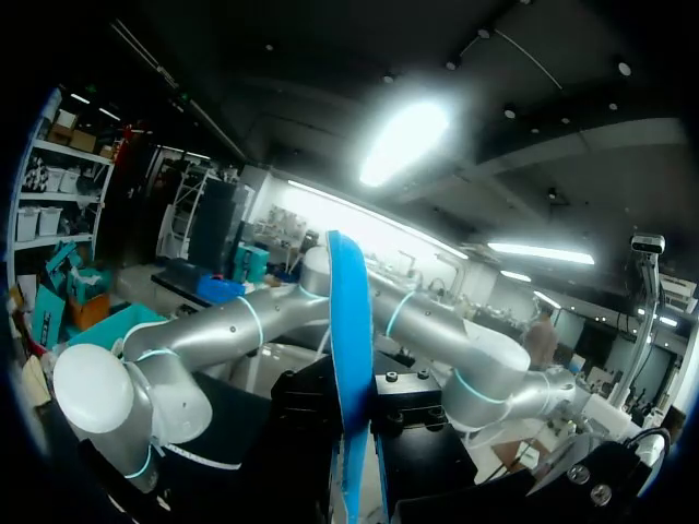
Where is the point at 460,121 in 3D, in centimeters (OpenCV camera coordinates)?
(125.8, -177.9, 216.7)

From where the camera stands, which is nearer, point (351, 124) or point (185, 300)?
point (185, 300)

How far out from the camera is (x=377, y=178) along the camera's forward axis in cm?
377.8

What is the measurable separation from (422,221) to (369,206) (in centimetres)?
133.6

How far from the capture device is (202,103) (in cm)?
251.9

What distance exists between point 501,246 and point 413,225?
2.205 meters

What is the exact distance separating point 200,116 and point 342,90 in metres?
2.880

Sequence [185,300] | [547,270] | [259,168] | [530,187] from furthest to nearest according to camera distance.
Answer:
[259,168] > [547,270] > [530,187] > [185,300]

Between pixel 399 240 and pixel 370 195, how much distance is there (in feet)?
4.322

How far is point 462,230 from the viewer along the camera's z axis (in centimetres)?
545.9

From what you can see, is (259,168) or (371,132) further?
(259,168)

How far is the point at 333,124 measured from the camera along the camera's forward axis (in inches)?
133.82

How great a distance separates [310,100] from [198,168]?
239.6 cm

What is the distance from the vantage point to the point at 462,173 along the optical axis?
295.3 cm

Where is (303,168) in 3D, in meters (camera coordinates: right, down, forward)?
(-1.360, -2.571, 5.422)

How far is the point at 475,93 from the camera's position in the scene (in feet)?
5.237

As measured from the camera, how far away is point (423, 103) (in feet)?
6.894

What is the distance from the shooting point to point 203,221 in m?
1.569

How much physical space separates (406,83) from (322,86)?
1.047m

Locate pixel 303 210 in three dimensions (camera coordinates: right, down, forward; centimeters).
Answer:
(-137.4, -152.3, 574.8)

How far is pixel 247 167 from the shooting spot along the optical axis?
550.5 centimetres

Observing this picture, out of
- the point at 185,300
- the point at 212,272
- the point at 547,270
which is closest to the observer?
the point at 185,300

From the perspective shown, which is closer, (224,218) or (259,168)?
(224,218)
